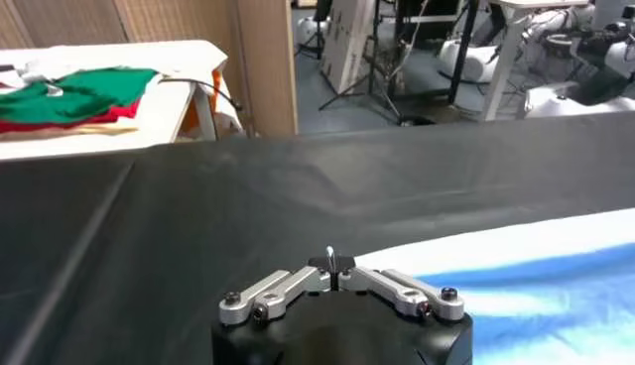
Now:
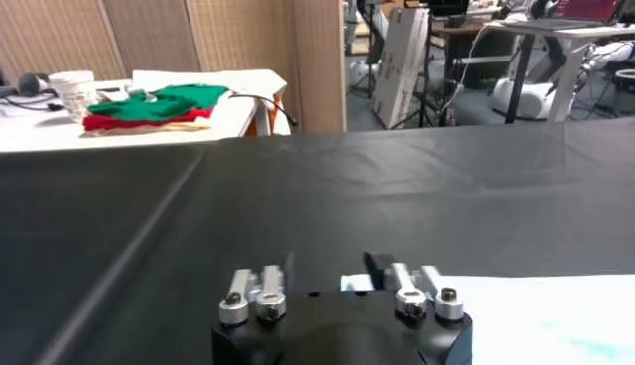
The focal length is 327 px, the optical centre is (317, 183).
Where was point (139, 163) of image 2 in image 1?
[46, 184]
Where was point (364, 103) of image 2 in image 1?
[313, 64]
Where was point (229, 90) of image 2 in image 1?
[158, 74]
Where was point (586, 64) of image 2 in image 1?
[525, 33]
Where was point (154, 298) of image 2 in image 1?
out of view
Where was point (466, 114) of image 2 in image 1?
[414, 75]
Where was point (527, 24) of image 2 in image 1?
out of view
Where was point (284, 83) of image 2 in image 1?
[224, 57]
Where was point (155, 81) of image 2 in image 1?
[60, 64]
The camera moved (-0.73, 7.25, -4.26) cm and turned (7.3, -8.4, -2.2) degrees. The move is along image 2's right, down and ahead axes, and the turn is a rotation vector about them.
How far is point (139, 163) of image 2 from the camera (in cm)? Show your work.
Match in image 1: (46, 184)
Lens distortion: small
Corrected for the turn = (46, 184) rotated by (-7.3, 8.4, 2.2) degrees = (117, 215)
Disparity in y = 215 − 163 = 52 px
Pixels from centre = 215 − 183 = 32 px
Depth = (focal length × move down − pixels from centre × move ahead) ÷ disparity = (327 × 7.25 − 32 × (-4.26)) ÷ 52 = (2370.75 − (-136.32)) ÷ 52 = 2507.07 ÷ 52 = 48.2 cm
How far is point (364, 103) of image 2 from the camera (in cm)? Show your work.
Match in image 1: (313, 64)
Lens distortion: small
Corrected for the turn = (313, 64) rotated by (-7.3, 8.4, 2.2) degrees = (364, 109)
Disparity in y = 109 − 103 = 6 px, too small to triangulate
Estimated depth ≈ 328.0 cm
